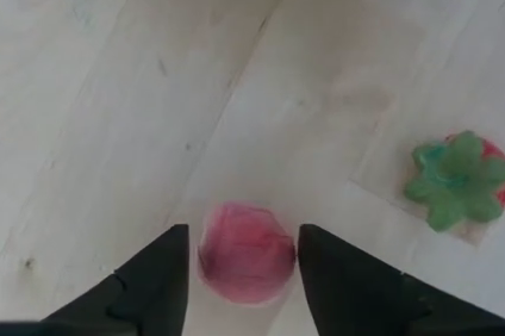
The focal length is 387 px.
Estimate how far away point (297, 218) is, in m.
0.127
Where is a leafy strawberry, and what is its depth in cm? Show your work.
Pixel: (459, 180)
Edge pixels: (450, 136), (468, 219)
Span in pixels = sqrt((468 - 450)**2 + (219 - 136)**2) = 85 px
Actual span ~ 2.6 cm
Depth = focal length * actual span / span in pixels = 387 * 2.6 / 85 = 11.8 cm
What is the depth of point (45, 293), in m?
0.132
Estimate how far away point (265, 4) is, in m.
0.128
